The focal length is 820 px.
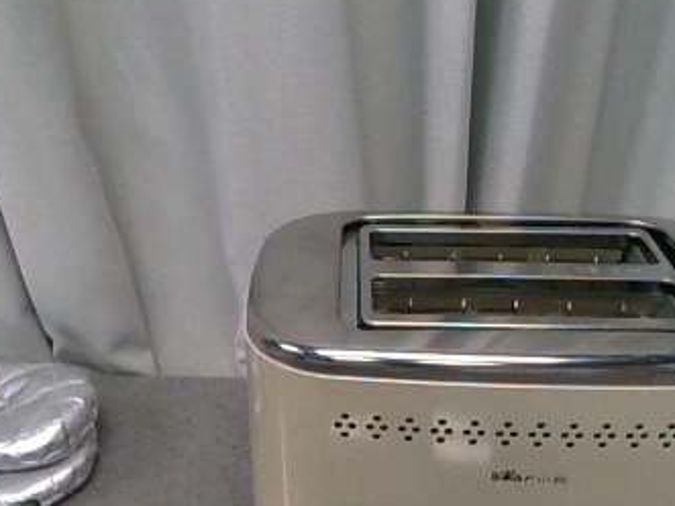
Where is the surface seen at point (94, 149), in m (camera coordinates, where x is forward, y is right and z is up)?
(0.566, -0.169, 0.071)

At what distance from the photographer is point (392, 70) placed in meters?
0.55

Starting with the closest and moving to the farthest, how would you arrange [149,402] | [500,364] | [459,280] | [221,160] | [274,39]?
1. [500,364]
2. [459,280]
3. [274,39]
4. [221,160]
5. [149,402]

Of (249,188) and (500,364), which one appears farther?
(249,188)

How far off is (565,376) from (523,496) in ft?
0.21

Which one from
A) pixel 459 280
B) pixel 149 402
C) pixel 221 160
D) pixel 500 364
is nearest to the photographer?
pixel 500 364

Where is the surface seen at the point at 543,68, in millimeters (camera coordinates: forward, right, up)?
(541, 131, 117)

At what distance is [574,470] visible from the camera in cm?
34.1

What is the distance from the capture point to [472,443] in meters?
0.34

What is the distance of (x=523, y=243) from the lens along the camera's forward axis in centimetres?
43.9

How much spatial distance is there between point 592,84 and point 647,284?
0.22 m

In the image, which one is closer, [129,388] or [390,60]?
[390,60]

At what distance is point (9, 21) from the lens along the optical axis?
0.50 m

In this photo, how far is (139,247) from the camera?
0.60 m

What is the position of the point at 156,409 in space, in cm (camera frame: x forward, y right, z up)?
(58.5, -13.4, -11.5)

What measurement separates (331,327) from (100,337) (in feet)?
1.07

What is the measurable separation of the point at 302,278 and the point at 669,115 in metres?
0.32

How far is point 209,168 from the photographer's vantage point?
56.5 cm

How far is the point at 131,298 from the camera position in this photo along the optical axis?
0.61m

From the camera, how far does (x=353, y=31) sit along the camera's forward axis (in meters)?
0.53

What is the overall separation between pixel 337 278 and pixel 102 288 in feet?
0.90

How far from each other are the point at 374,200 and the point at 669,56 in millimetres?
214

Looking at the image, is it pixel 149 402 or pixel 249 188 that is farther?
pixel 149 402
